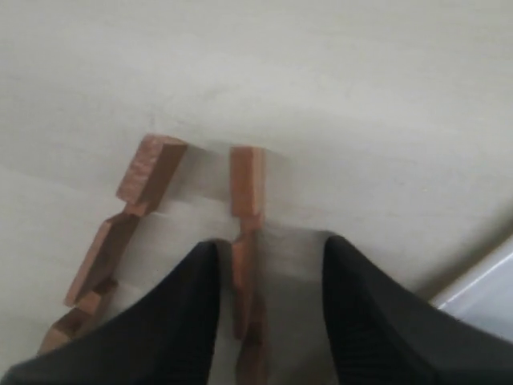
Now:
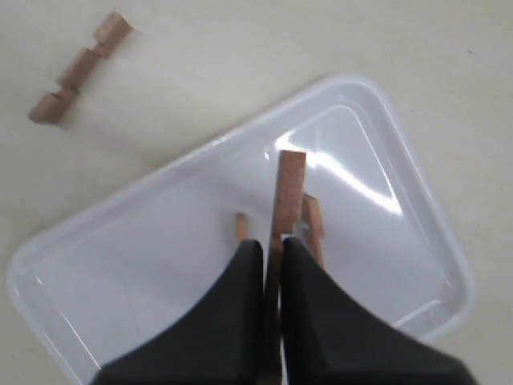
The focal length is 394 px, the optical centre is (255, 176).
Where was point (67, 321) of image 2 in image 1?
out of view
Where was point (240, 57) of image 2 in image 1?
[414, 157]
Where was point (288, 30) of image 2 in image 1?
[506, 80]
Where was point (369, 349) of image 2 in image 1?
on the gripper
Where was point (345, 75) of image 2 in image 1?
out of view
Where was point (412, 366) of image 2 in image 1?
on the gripper
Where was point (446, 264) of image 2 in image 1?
out of view
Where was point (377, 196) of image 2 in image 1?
out of view
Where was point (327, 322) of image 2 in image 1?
on the gripper
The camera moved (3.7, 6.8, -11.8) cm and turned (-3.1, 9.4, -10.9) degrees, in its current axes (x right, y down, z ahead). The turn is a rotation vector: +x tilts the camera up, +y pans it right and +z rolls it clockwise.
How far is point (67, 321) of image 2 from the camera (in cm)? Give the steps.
Same point in image 1: out of view, so can't triangulate
Depth by eye ≈ 25.2 cm
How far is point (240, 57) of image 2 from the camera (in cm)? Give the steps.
Same point in image 1: (414, 157)
Lens distortion: small
Corrected for the turn = (414, 157) rotated by (3.1, -9.4, 10.9) degrees = (346, 160)
Shift in x = 346 − 240 = 106 px
Pixels from centre = 346 − 255 = 91 px
Depth = (focal length × move right − pixels from centre × move ahead) ÷ shift = (394 × 3.7 − 91 × (-11.8)) ÷ 106 = (1457.8 − (-1073.8)) ÷ 106 = 2531.6 ÷ 106 = 23.9 cm
